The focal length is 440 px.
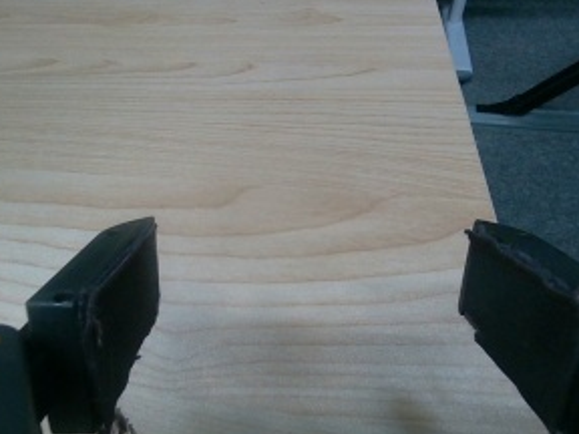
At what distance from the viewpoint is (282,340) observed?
0.130 metres

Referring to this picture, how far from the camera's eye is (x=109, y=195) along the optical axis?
0.566 feet

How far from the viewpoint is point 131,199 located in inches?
6.74

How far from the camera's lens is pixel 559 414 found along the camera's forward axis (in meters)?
0.072

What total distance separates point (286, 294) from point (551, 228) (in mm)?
999

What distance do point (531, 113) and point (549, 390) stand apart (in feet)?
4.412

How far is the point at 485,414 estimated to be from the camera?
11.5cm

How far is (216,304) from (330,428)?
0.166ft

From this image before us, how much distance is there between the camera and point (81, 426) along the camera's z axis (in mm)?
68

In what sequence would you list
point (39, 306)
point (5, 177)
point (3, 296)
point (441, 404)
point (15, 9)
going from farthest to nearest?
1. point (15, 9)
2. point (5, 177)
3. point (3, 296)
4. point (441, 404)
5. point (39, 306)

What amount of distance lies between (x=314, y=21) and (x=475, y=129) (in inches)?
40.98

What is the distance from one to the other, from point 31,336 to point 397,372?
0.095 meters

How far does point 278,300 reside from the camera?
0.139 metres

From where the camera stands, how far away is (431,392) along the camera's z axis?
119mm

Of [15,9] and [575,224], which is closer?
[15,9]

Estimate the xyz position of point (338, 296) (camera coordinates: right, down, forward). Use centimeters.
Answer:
(1.6, 2.5, 14.0)

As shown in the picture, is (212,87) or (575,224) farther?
(575,224)

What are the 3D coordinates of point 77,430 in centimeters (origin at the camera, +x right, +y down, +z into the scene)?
(-3.5, 3.5, 6.8)

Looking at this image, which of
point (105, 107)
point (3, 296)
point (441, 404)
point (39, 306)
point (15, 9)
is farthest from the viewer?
point (15, 9)

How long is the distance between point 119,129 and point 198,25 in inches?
4.53

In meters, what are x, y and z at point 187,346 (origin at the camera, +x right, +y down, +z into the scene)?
(-0.030, 0.039, 0.128)

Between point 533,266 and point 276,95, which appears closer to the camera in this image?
point 533,266

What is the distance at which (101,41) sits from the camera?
10.54 inches
